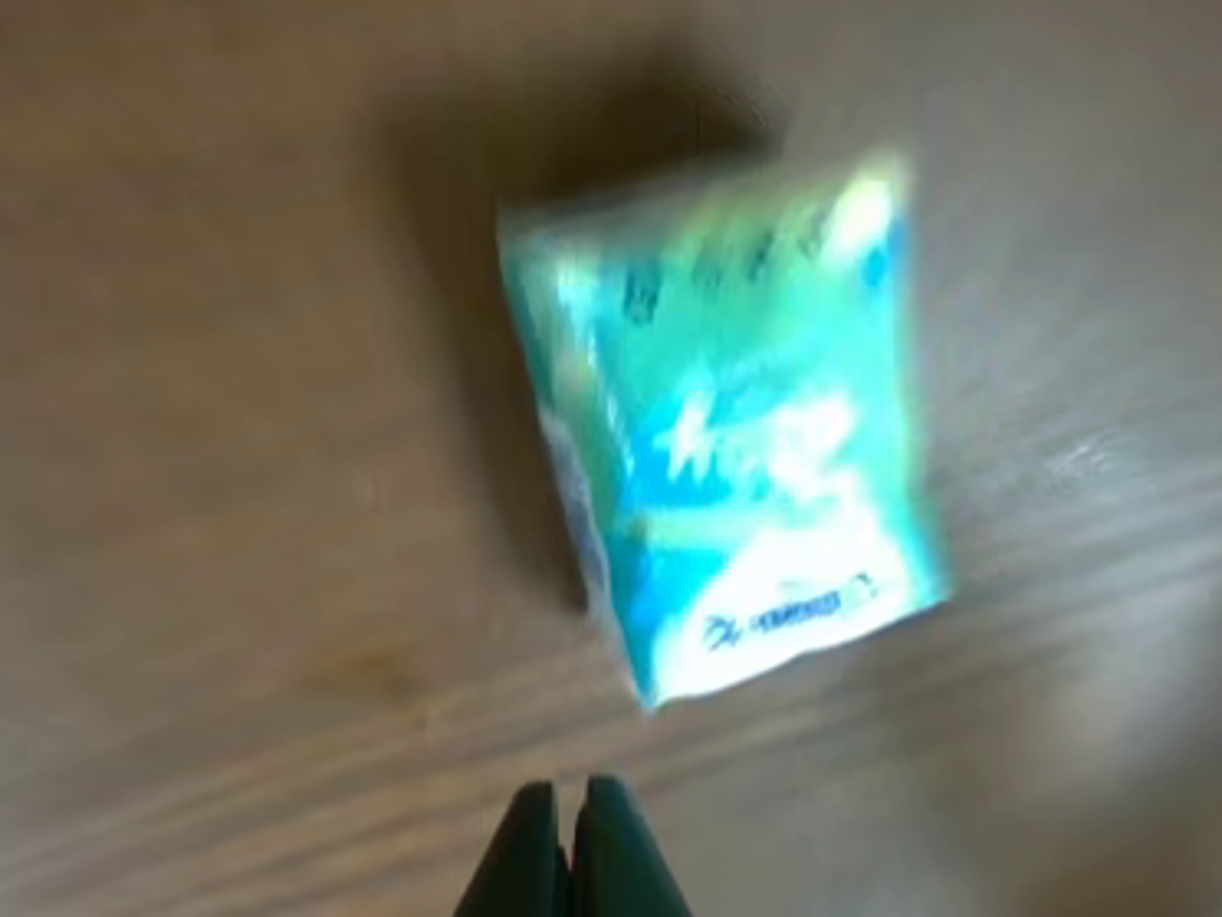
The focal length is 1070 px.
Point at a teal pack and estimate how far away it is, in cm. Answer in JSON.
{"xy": [704, 294], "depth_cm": 14.4}
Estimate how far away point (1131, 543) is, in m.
0.224
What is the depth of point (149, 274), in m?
0.153
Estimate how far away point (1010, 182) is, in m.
0.184
